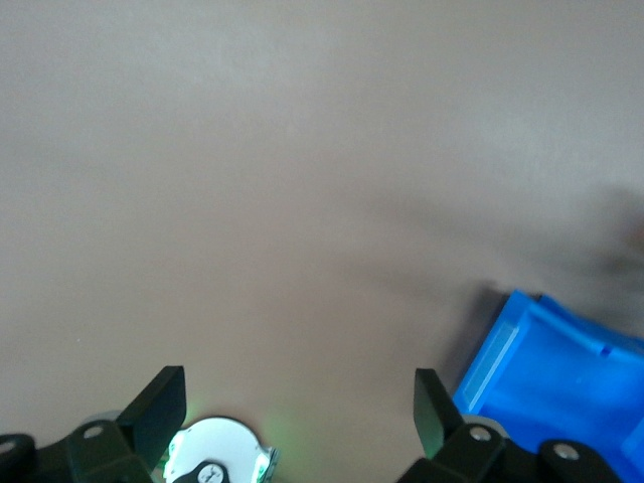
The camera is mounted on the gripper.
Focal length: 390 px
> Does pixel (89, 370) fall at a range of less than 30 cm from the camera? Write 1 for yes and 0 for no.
0
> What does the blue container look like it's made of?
Probably plastic
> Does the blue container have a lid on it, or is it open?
The blue container is open, with no lid on it.
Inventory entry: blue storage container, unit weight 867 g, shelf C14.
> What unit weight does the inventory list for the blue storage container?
The inventory lists a unit weight of 867 g.
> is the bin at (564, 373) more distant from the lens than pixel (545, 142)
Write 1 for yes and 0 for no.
1
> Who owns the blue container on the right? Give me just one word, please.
Unknown
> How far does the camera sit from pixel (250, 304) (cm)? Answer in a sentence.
Its depth is about 63.3 cm.
